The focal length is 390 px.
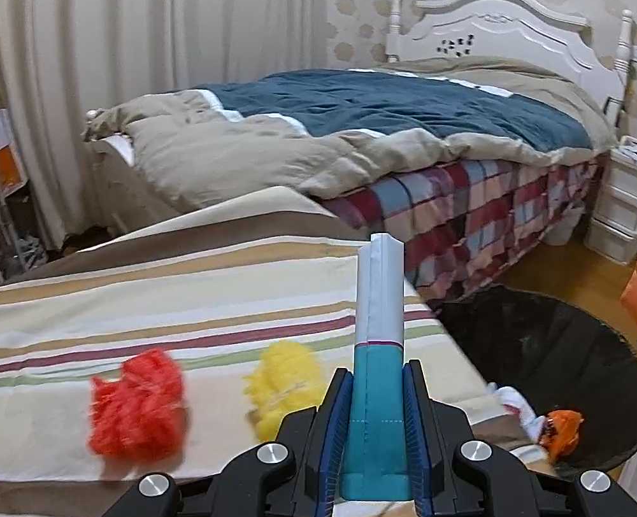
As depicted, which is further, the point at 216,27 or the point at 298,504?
the point at 216,27

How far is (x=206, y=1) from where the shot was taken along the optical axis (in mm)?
1711

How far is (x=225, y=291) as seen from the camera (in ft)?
1.160

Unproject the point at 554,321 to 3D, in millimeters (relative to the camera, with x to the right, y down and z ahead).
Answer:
(300, 78, 430)

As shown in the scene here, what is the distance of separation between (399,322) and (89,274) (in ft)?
1.247

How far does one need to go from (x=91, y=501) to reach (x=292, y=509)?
0.207m

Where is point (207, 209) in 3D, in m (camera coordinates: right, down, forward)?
(-0.121, -0.054, 0.414)

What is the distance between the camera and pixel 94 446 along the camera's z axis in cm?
18.6

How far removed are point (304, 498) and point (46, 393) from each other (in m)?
0.294

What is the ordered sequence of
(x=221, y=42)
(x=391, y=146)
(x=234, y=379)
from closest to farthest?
(x=234, y=379)
(x=391, y=146)
(x=221, y=42)

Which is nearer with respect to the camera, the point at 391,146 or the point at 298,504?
the point at 298,504

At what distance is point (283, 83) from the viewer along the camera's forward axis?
4.864 feet

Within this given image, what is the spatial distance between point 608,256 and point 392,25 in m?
2.017

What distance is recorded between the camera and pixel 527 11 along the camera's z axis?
1.611 meters

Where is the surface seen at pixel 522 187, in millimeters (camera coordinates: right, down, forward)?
(554, -204, 957)

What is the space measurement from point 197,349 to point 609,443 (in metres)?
0.411

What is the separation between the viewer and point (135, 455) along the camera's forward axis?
0.636 ft

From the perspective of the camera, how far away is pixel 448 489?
6.3cm

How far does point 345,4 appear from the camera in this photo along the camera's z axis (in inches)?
91.82

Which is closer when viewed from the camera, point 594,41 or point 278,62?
point 594,41

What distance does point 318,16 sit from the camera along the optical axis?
88.64 inches

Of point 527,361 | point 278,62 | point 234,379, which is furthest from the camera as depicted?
point 278,62

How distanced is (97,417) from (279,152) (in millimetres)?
427
